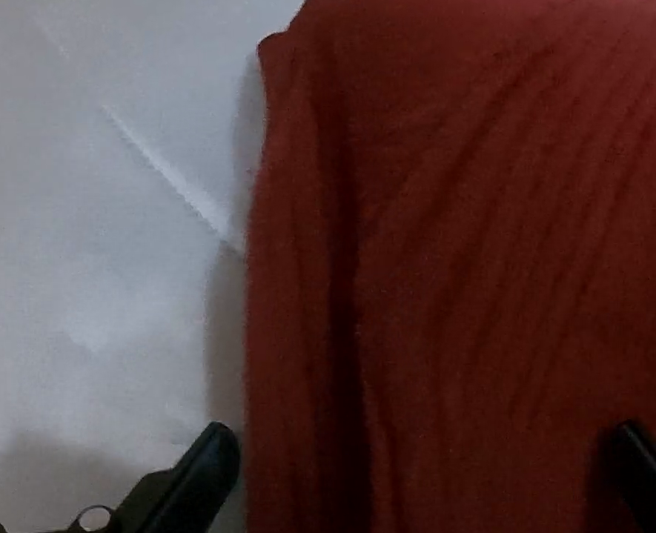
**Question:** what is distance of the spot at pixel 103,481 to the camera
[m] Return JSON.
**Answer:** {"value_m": 0.113}

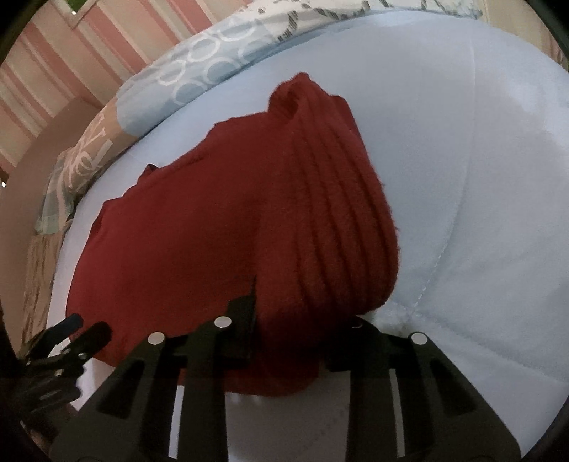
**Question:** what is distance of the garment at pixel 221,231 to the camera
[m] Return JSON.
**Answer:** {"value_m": 0.142}

